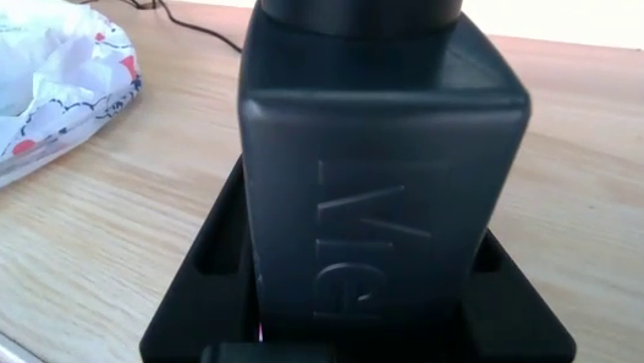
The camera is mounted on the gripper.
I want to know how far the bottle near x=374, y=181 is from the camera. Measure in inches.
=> around 2.2 in
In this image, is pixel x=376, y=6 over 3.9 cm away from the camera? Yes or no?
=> yes
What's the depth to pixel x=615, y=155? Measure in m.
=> around 0.295 m
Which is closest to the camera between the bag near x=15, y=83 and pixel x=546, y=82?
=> the bag near x=15, y=83
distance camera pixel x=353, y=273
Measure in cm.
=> around 6.8 cm
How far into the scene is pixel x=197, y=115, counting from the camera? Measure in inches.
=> around 13.5 in
